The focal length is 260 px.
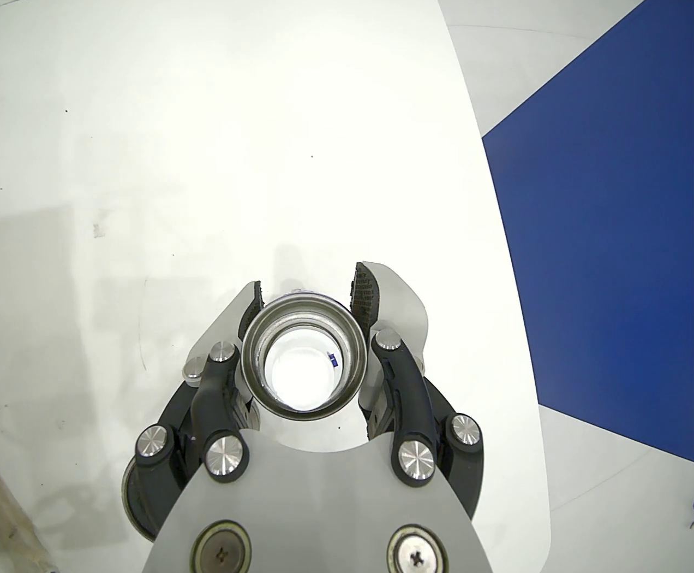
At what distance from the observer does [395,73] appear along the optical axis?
8.20 inches

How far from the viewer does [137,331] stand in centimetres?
15.8

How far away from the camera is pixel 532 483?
209 millimetres

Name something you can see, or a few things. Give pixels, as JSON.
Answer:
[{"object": "short metal tube", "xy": [303, 357]}]

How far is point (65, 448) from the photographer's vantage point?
0.475 ft

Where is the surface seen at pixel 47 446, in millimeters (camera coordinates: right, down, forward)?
(-189, 102, 142)

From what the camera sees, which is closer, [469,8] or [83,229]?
[83,229]

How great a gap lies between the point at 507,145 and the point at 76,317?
0.70 m

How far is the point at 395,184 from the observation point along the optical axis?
202mm

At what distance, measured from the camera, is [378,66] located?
0.20 meters

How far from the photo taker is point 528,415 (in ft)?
0.70

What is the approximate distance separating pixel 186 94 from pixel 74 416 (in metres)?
0.23

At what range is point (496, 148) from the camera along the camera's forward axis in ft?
1.84

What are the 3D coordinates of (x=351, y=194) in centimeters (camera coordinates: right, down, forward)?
(0.1, -6.7, 19.4)

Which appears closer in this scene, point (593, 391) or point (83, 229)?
point (83, 229)

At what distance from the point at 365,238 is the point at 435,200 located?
6.7 cm

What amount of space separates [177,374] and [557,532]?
159.5cm

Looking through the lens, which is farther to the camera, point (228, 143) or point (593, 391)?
point (593, 391)
